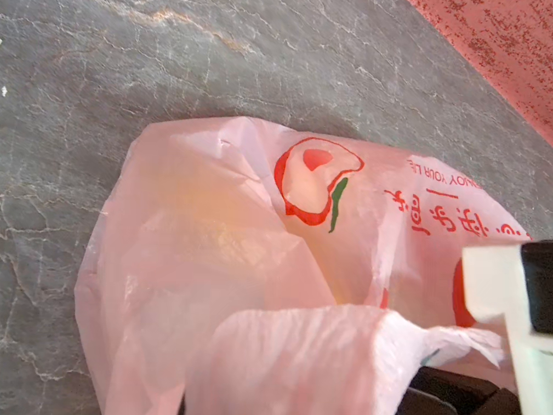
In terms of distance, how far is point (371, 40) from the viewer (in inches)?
16.69

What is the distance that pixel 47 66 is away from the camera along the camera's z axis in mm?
198

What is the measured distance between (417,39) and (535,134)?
26.2cm

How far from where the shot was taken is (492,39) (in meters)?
0.557

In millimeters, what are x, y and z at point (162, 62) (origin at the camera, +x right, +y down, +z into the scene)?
(-82, -97, 250)

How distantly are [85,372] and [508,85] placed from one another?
0.661 m

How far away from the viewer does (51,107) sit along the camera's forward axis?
195 mm

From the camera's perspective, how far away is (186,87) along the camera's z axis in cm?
25.8

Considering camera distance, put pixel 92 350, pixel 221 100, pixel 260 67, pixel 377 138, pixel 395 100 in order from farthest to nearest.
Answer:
pixel 395 100, pixel 377 138, pixel 260 67, pixel 221 100, pixel 92 350

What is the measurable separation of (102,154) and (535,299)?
0.698ft

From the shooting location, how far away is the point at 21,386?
0.161 meters

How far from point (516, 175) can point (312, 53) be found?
0.347 m

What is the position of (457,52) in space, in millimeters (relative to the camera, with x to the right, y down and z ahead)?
(235, -196, 542)

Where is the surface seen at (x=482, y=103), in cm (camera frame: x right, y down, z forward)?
(26.6, -13.2, 54.9)

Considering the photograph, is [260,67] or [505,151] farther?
[505,151]

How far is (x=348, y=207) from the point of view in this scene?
0.232m

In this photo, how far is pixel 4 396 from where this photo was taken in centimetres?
15.6

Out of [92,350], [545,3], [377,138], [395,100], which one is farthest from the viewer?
[545,3]

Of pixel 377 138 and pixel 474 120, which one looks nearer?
pixel 377 138

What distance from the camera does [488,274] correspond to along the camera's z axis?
0.549ft

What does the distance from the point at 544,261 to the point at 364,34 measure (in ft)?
1.064

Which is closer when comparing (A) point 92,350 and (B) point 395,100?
(A) point 92,350

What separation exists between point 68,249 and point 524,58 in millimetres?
628
